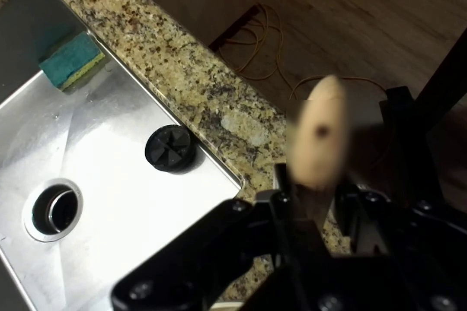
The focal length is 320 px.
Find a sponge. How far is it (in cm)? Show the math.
Position in the image: (78, 55)
Opposite edges: (49, 79), (94, 42)
Apparent size = √((94 - 49)² + (79 - 42)²) = 58 px
True size ≈ 11.0 cm
Depth = focal length × true size / apparent size = 320 × 11.0 / 58 = 60.7 cm
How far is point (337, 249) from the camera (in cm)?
32.6
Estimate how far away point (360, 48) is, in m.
1.299
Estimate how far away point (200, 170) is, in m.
0.543
